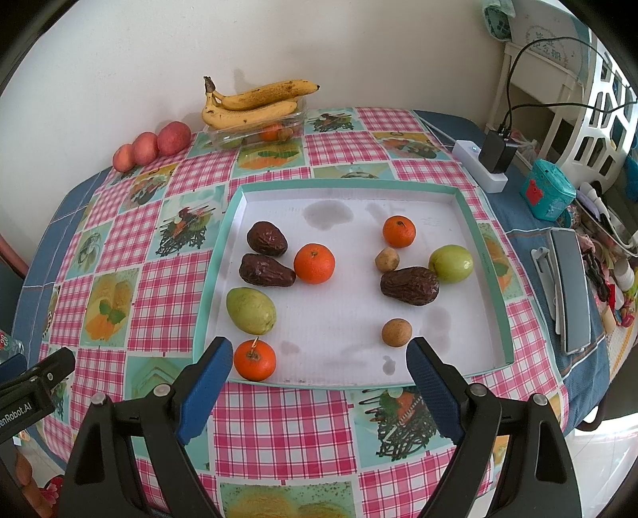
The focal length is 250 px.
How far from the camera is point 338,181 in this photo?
0.952ft

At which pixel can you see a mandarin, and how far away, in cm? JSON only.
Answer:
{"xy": [314, 264], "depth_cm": 22.5}

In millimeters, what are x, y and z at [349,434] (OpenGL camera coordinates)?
(27, -136, -175)

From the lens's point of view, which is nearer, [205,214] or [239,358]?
[239,358]

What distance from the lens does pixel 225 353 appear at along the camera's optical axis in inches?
3.84

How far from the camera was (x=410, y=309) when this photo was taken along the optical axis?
9.02 inches

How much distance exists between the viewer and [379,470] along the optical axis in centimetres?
15.2

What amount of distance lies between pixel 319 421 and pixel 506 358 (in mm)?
187

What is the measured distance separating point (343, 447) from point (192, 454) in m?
0.142

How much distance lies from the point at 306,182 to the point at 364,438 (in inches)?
11.33

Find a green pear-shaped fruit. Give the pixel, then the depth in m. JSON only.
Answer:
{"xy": [251, 310], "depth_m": 0.199}

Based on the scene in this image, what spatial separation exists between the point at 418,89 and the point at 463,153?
0.794 feet

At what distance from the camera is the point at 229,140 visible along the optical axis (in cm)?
36.0

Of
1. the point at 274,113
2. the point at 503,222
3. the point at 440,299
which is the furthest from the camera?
the point at 274,113

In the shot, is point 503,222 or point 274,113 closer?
point 503,222

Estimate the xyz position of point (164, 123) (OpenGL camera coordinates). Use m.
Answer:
(-0.381, 0.374, -0.432)

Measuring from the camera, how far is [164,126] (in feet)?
1.441

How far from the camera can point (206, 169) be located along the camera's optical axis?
1.189 ft

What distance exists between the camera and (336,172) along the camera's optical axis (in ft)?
1.085

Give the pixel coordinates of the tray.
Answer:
(463, 191)
